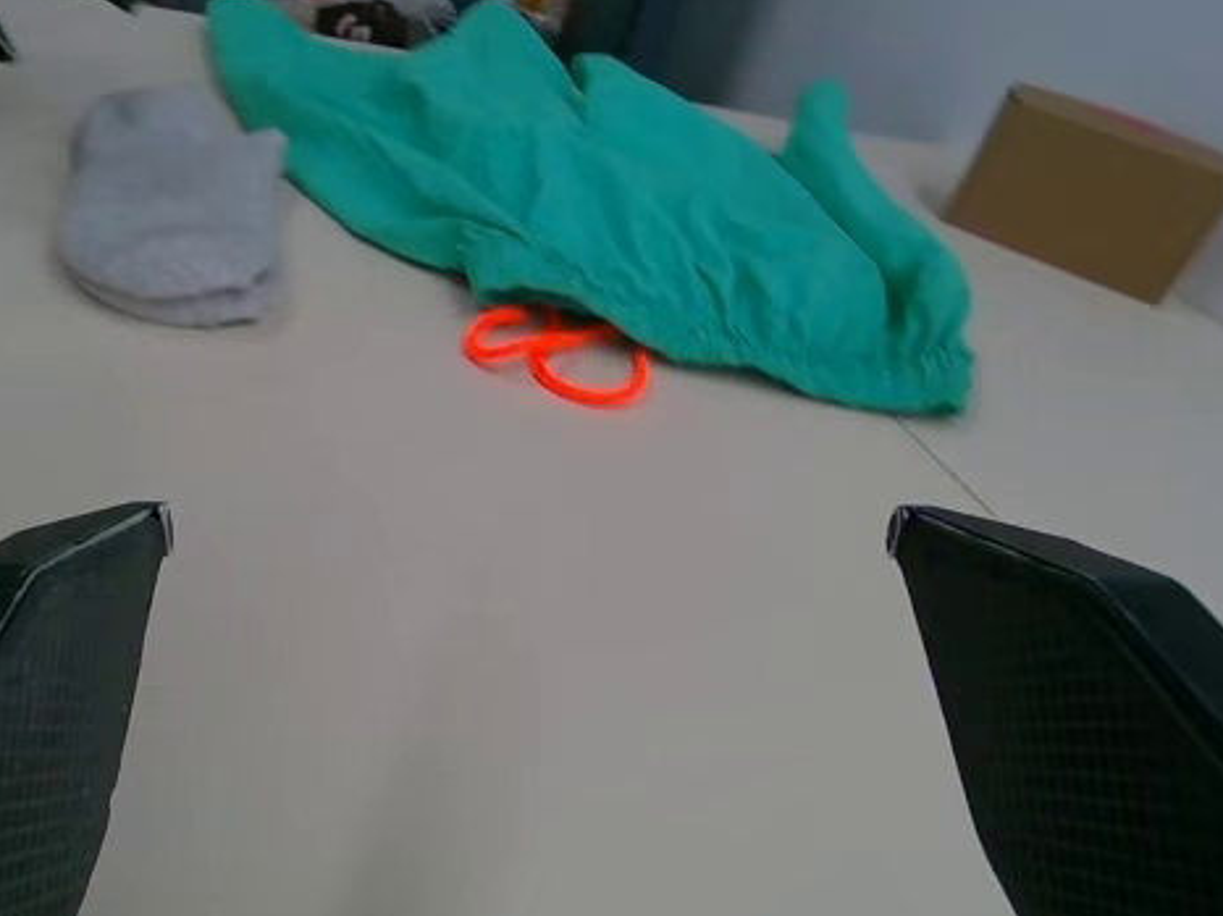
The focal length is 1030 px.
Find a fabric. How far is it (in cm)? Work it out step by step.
Pixel: (578, 190)
Edge pixels: (227, 93), (961, 274)
Span in pixels = √((961 − 227)² + (274 − 93)²) = 756 px
Real span ≈ 35.9 cm
Depth = focal length × real span ÷ span in pixels = 1030 × 35.9 ÷ 756 = 48.9 cm
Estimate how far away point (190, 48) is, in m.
0.567
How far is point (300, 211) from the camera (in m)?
0.428
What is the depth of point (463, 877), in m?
0.200
